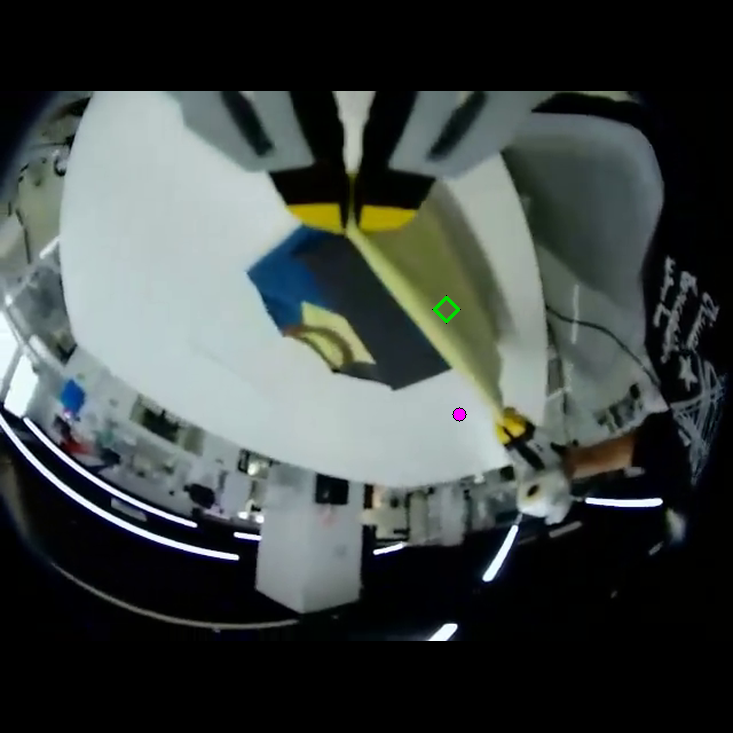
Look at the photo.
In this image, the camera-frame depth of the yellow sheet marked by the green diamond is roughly 6.7 inches.
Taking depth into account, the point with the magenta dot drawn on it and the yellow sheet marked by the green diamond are 20.1 inches apart.
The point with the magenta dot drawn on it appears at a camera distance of 23.0 inches.
